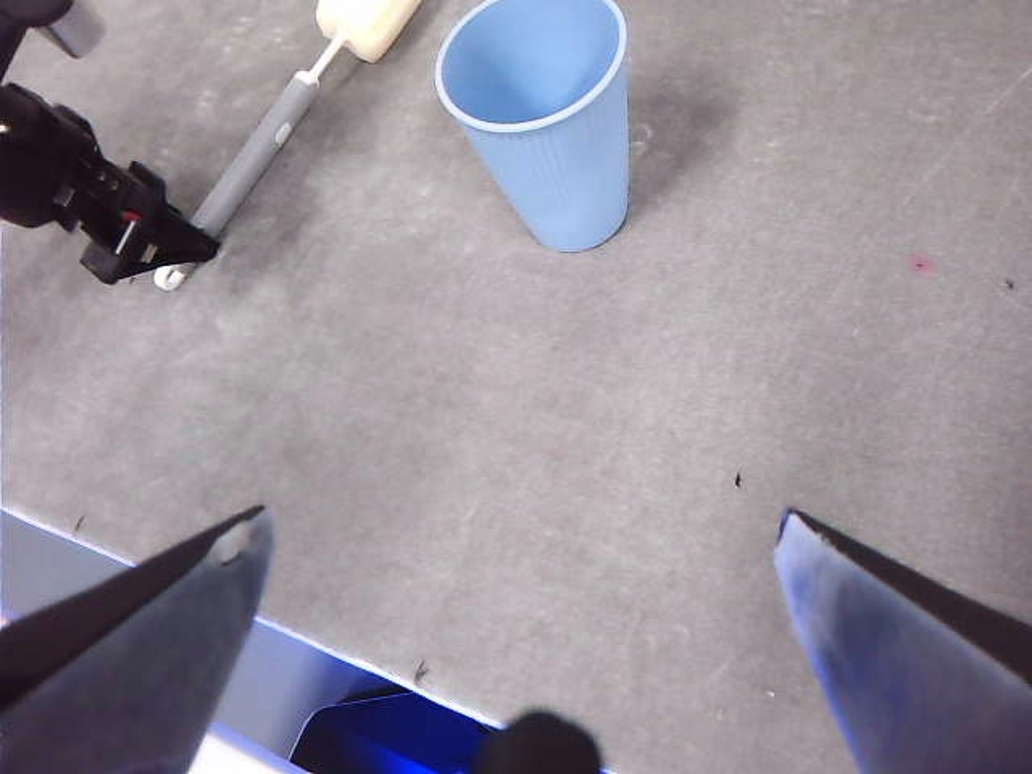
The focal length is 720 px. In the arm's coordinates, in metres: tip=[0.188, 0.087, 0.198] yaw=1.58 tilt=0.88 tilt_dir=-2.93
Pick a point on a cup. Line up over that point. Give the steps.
Cup: at (532, 71)
Spot straight below the gripper: (629, 661)
Offset right in the picture ≈ -0.026 m
Offset up in the picture ≈ 0.260 m
Picture right, in the arm's axes = (cos(yaw), sin(yaw)) = (cos(1.58), sin(1.58)) = (-0.009, 1.000)
Picture up, in the arm's axes = (-sin(yaw), cos(yaw)) = (-1.000, -0.009)
Move = offset right * picture right + offset up * picture up = -0.026 * (-0.009, 1.000) + 0.260 * (-1.000, -0.009) = (-0.260, -0.028) m
Target = tip + move = (0.188, 0.087) + (-0.260, -0.028) = (-0.072, 0.059) m
Length of the move = sqrt((-0.260)^2 + (-0.028)^2) = 0.262 m
Lined up to begin with (within 0.02 m)? 0.262 >= 0.02, so no
